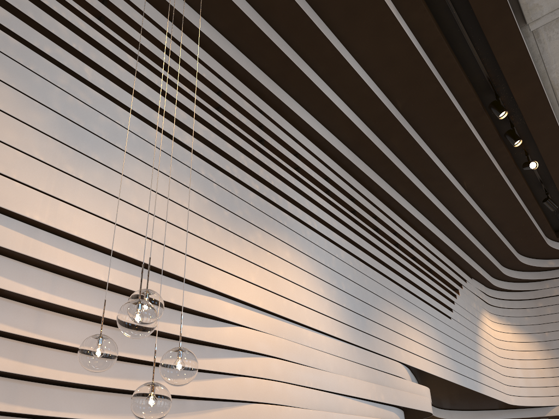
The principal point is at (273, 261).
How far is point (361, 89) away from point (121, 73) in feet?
9.68

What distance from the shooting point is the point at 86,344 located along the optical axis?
2.07 m

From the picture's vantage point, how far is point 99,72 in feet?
10.6

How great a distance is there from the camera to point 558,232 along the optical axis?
31.5ft

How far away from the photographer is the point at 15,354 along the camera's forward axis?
252 centimetres

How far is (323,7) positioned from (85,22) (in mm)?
2417

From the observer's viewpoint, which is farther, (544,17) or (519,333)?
(519,333)

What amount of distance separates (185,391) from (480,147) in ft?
17.8

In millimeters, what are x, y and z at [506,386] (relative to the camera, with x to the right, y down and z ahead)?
(4398, 2361, 9086)

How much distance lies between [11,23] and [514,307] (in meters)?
10.1

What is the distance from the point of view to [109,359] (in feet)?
6.86

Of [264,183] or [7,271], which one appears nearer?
[7,271]

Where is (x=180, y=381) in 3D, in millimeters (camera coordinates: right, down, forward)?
(-394, 508, 2042)

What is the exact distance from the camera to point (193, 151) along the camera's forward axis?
3.73 meters

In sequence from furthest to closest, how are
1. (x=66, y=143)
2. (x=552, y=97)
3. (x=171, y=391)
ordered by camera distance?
1. (x=552, y=97)
2. (x=171, y=391)
3. (x=66, y=143)

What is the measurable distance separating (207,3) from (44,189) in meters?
2.52

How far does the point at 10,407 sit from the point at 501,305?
966 centimetres

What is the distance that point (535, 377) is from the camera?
31.1 ft

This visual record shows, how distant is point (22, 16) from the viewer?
2.84 metres

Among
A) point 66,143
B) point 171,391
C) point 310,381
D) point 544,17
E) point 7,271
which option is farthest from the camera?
point 544,17

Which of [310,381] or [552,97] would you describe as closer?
[310,381]

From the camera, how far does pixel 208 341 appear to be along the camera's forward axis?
3.35 metres

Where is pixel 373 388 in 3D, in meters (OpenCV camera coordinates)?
(0.99, 1.26, 4.78)
